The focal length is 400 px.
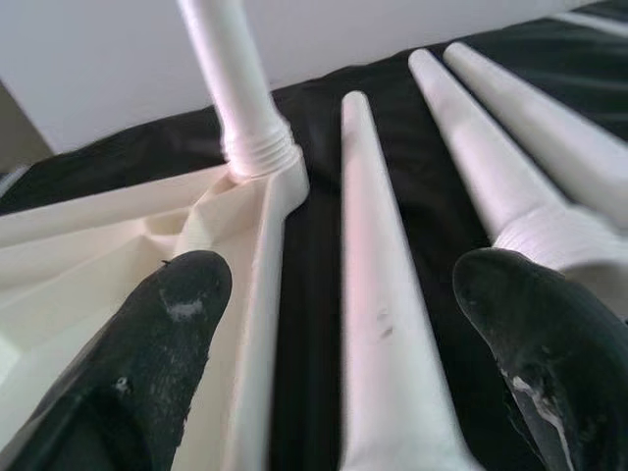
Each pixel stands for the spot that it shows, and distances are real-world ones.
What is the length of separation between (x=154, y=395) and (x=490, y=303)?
68 mm

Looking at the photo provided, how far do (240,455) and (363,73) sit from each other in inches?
18.65

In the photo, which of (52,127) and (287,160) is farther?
(52,127)

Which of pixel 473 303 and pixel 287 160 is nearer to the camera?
pixel 473 303

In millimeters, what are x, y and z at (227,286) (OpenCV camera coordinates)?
(-21, 14, 98)

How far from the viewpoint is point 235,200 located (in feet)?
0.858

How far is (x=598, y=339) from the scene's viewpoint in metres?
0.061

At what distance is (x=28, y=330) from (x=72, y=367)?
208 millimetres

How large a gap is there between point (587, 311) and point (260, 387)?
121 mm

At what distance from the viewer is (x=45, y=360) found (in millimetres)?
210

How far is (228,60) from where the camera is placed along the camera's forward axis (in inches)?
9.11

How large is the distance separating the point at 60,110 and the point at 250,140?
17.20 inches

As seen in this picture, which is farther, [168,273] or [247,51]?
[247,51]

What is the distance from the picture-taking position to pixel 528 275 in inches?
3.13

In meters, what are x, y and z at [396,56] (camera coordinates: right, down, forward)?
(0.108, -0.224, 0.514)

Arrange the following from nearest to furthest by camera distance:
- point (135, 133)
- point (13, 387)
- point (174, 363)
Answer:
1. point (174, 363)
2. point (13, 387)
3. point (135, 133)

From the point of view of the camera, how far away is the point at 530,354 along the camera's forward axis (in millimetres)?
70

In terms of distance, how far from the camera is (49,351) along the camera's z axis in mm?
216

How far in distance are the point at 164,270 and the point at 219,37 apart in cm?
18.4

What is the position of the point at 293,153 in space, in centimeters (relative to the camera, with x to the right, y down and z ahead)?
(-1.3, -4.9, 25.9)

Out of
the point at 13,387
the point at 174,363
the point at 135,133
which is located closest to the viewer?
the point at 174,363

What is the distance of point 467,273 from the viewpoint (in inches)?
3.66

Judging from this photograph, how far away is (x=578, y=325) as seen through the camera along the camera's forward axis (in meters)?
0.064
